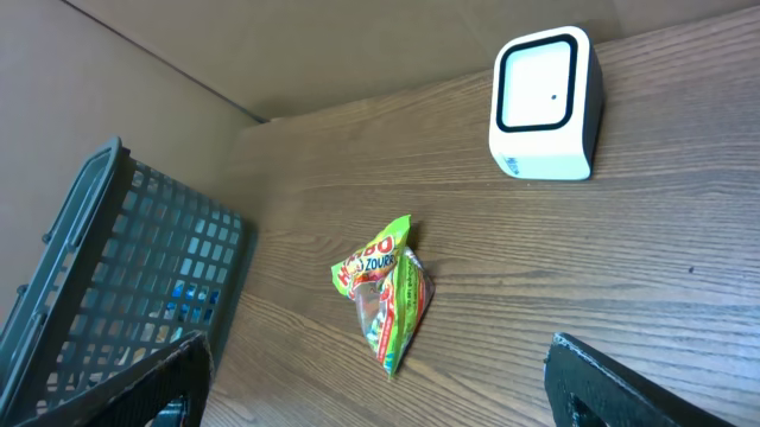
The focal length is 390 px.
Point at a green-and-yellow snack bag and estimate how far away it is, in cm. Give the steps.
Pixel: (381, 279)
Opposite edges: (358, 317), (428, 278)
Size in the image = √((428 - 358)² + (317 - 278)²) = 80 px
Actual size ≈ 9.0 cm
Depth = focal length · actual size / size in the image = 390 · 9.0 / 80 = 43.9 cm
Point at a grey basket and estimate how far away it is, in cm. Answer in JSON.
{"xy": [138, 279], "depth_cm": 57.3}
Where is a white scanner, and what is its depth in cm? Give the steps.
Pixel: (548, 100)
Opposite edges: (543, 178), (549, 30)
Size in the image = √((549 - 543)² + (178 - 30)²) = 148 px
Actual size ≈ 13.7 cm
Depth = focal length · actual size / size in the image = 390 · 13.7 / 148 = 36.1 cm
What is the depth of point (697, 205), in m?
0.30
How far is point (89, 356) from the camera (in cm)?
52.3
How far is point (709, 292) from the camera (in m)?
0.28
